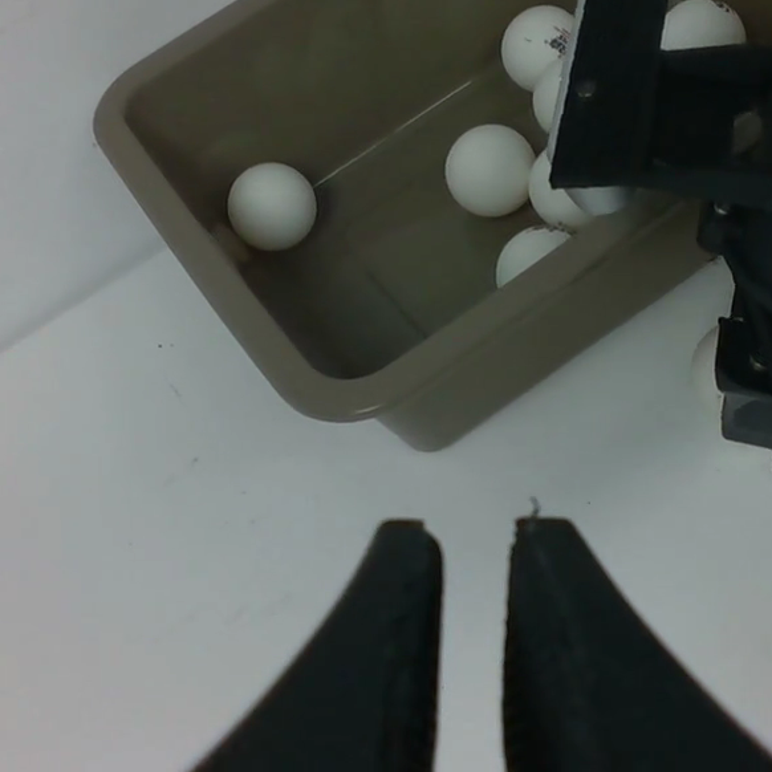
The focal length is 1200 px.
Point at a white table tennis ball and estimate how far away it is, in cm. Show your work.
Pixel: (491, 157)
Edges: (490, 125), (490, 216)
Size in the image = 216 − 125 = 91 px
Actual size ≈ 3.9 cm
Distance from the camera = focal length × actual size / size in the image = 1200 × 3.9 / 91 = 51.4 cm
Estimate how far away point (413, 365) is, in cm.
38.1
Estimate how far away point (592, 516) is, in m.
0.435
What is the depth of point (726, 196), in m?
0.324
